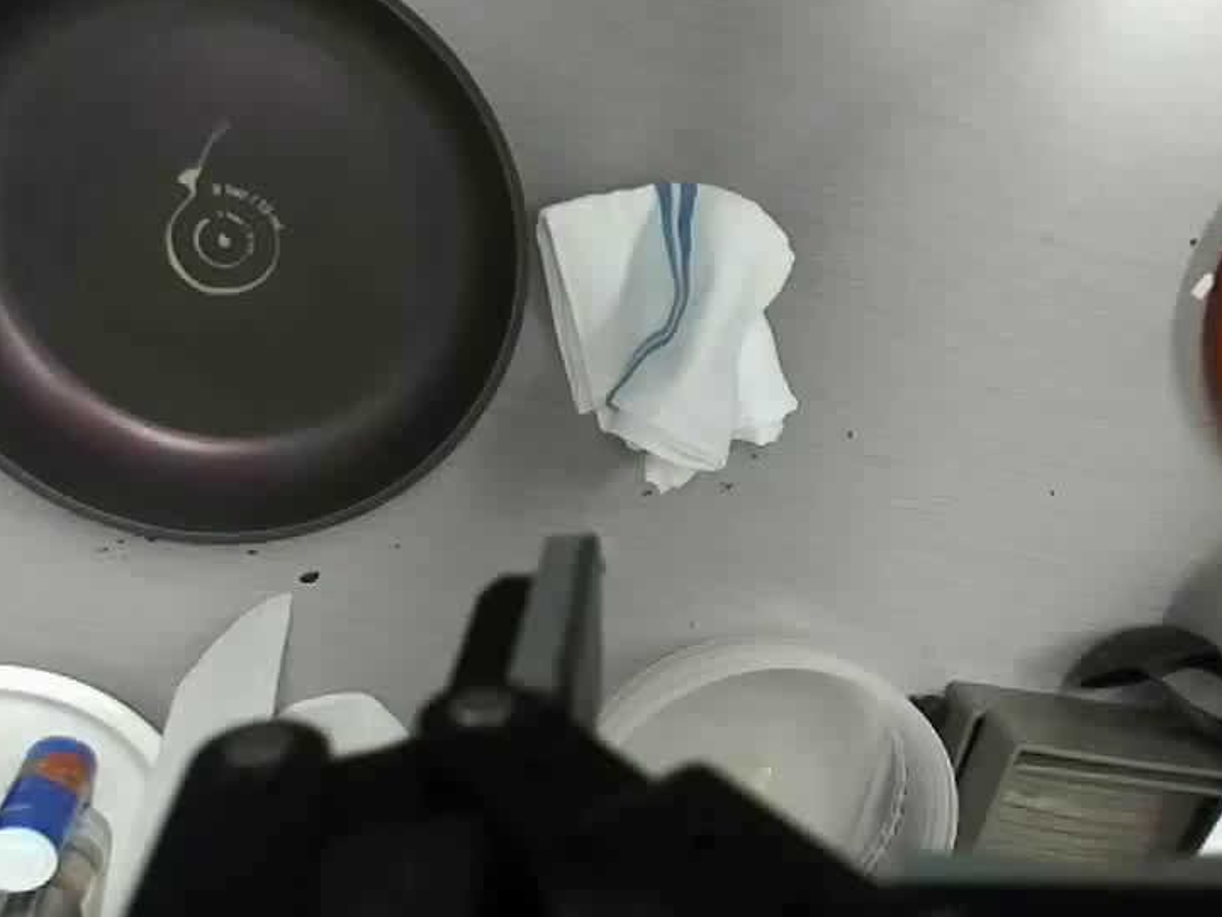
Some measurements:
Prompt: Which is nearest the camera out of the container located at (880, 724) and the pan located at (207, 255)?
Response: pan

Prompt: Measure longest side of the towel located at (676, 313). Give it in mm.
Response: 167

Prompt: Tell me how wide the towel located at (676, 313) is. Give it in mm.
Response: 118

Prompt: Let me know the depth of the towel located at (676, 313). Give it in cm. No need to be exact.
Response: 70

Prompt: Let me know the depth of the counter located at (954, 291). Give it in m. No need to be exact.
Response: 0.75

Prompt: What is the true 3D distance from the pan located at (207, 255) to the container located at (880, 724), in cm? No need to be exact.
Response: 49

